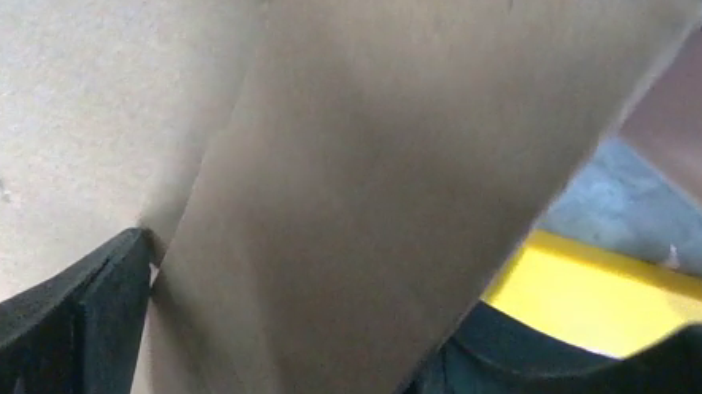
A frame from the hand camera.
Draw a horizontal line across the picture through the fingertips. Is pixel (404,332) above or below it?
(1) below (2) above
1
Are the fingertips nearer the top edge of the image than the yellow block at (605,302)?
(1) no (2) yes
2
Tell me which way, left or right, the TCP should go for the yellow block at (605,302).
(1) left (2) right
2
